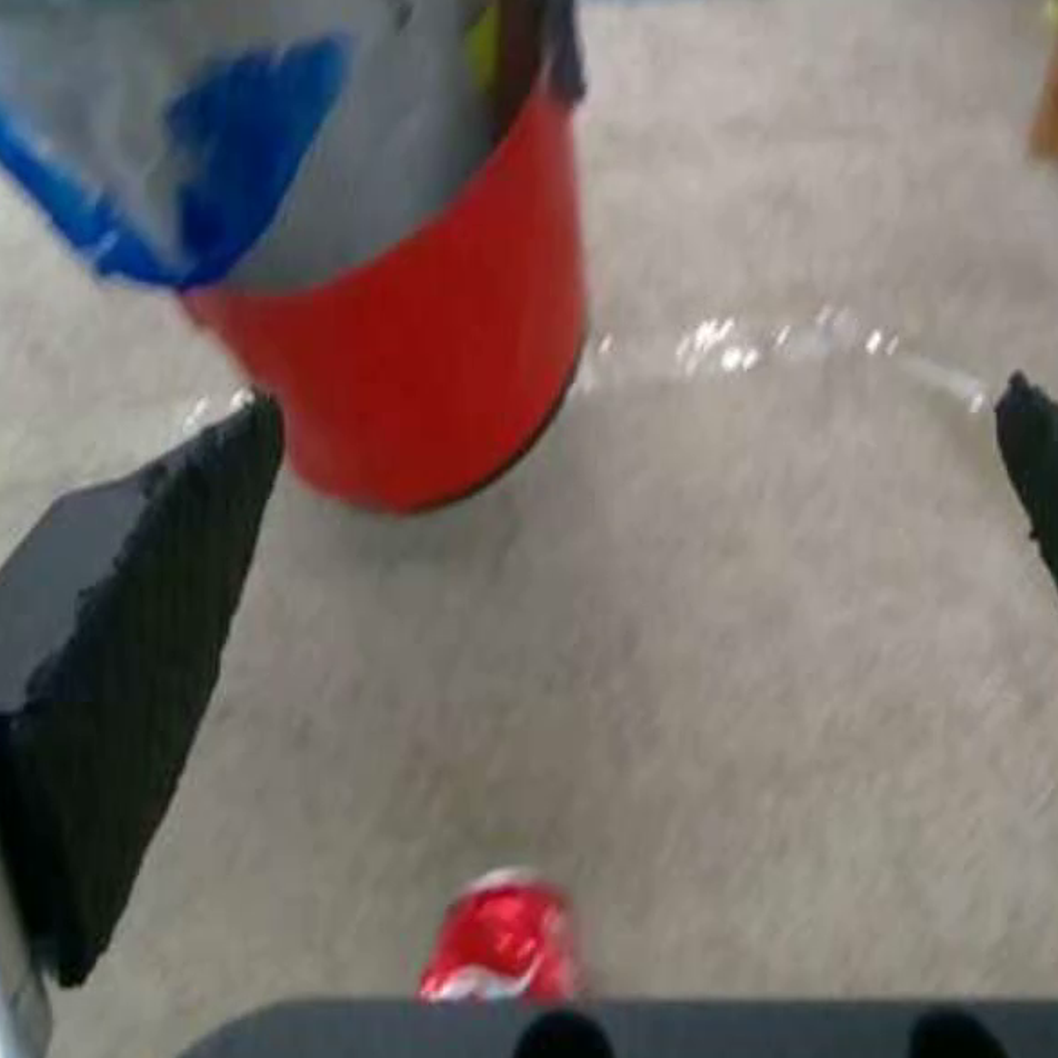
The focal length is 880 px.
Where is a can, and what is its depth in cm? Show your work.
Position in the image: (501, 935)
Edges: (438, 933), (574, 938)
Size in pixels = √((574 − 438)² + (938 − 933)²) = 136 px
Physical size ≈ 5.1 cm
Depth = focal length × physical size ÷ size in pixels = 880 × 5.1 ÷ 136 = 33.0 cm
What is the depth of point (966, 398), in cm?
59.1
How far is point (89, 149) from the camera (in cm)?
26.0
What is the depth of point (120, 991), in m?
0.357
